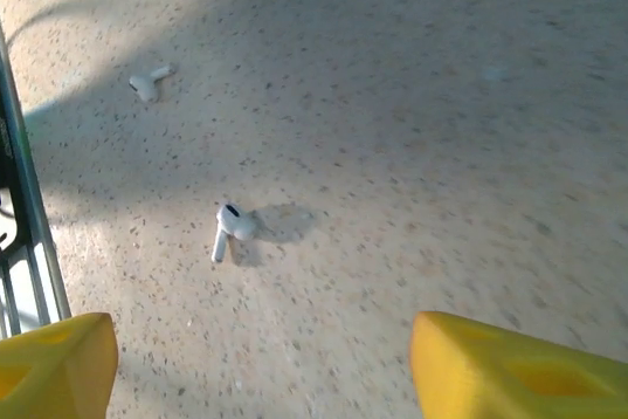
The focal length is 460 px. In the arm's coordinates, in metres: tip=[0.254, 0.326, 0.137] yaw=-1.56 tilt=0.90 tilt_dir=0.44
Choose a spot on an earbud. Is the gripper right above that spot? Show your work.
Earbud: pixel (230, 225)
Going straight down, the gripper lands at: (398, 330)
Gap right in the picture ~ -0.077 m
Gap up in the picture ~ 0.053 m
Picture right, in the arm's axes = (cos(yaw), sin(yaw)) = (cos(-1.56), sin(-1.56)) = (0.011, -1.000)
Picture up, in the arm's axes = (-sin(yaw), cos(yaw)) = (1.000, 0.011)
Move = gap right * picture right + gap up * picture up = -0.077 * (0.011, -1.000) + 0.053 * (1.000, 0.011) = (0.052, 0.078) m
Goal = tip + move = (0.254, 0.326) + (0.052, 0.078) = (0.306, 0.404) m
Length of the move = sqrt(0.052**2 + 0.078**2) = 0.094 m
Lined up (within 0.02 m)? 0.094 >= 0.02, so no
